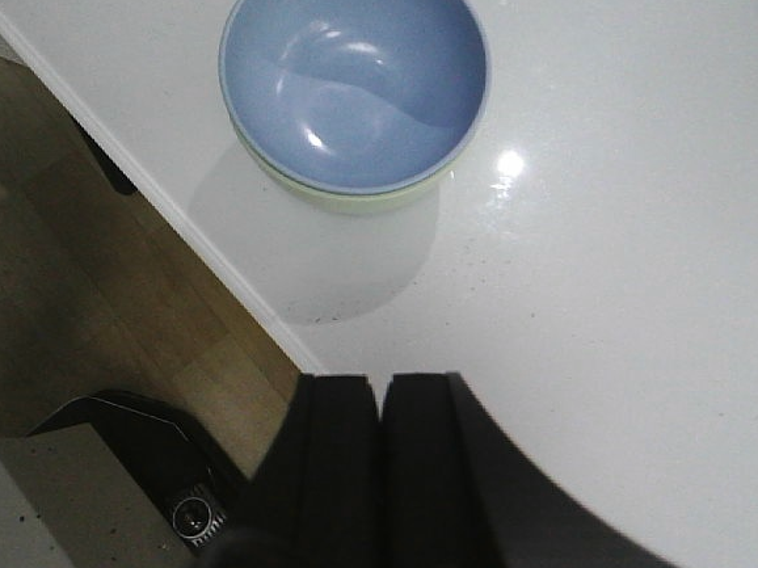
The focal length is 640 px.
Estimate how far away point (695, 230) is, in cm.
37.6
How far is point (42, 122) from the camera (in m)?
1.26
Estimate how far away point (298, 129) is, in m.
0.37
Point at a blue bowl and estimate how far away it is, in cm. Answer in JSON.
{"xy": [353, 54], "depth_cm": 37.9}
